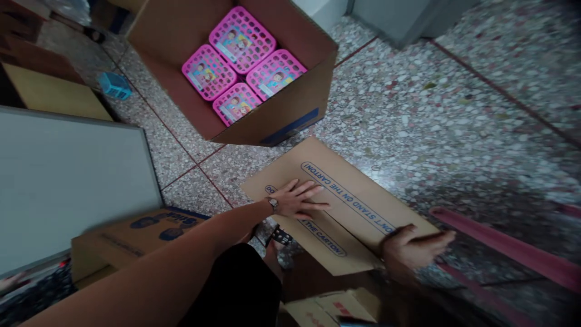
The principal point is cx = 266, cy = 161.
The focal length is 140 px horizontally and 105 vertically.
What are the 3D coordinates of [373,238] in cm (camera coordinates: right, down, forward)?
(25.5, 24.3, 34.2)

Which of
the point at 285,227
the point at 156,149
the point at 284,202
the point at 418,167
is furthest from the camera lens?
the point at 156,149

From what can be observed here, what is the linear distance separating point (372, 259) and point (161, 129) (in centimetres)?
130.9

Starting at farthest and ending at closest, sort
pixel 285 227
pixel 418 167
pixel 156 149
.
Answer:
pixel 156 149 → pixel 418 167 → pixel 285 227

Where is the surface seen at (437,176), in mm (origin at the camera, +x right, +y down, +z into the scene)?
(638, 68, 533)

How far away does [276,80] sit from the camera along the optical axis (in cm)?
37.4

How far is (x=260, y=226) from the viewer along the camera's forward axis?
80.8 cm

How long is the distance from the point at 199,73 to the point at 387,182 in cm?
86.3

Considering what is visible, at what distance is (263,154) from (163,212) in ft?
2.850

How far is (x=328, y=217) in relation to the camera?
36.8 cm

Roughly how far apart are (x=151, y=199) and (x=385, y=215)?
1.278 metres

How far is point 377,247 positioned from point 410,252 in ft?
0.195

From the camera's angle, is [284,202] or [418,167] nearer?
[284,202]

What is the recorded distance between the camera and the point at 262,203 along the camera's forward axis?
0.351m

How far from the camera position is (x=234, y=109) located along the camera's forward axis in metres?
0.428

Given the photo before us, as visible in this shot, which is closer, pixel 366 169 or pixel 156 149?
pixel 366 169

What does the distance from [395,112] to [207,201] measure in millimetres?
1122

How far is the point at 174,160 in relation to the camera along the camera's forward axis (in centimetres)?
98.0

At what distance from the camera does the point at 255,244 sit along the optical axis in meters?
0.845

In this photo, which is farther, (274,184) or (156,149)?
(156,149)

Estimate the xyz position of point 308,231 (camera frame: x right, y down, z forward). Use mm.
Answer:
(117, 255, 397)

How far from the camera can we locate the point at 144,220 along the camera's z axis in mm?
854

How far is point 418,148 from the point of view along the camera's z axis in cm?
53.5
